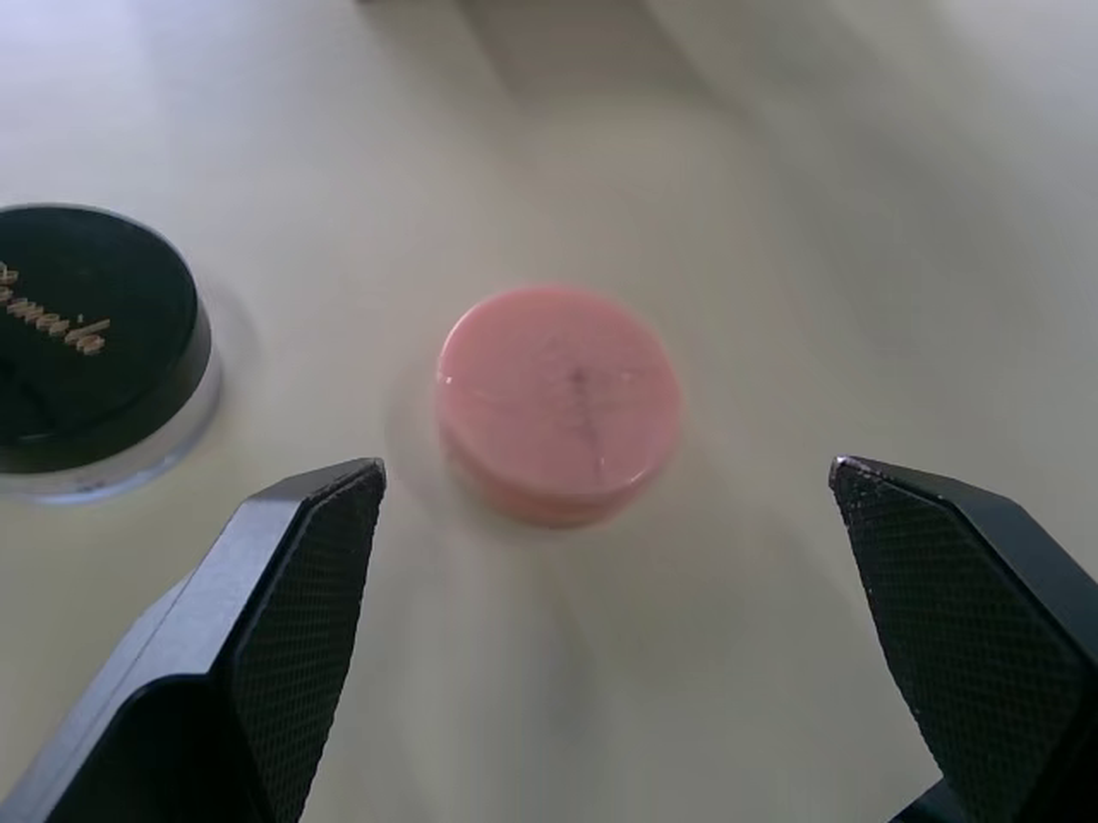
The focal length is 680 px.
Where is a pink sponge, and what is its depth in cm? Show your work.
Position in the image: (558, 398)
Edges: (466, 313), (641, 488)
Span in pixels = sqrt((641 - 466)**2 + (488 - 313)**2) = 247 px
Actual span ~ 5.3 cm
Depth = focal length * actual span / span in pixels = 680 * 5.3 / 247 = 14.6 cm
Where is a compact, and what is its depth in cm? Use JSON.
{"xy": [108, 364], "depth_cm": 12.1}
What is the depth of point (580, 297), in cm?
15.6
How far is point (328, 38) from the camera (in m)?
0.221
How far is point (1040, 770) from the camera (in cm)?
6.0
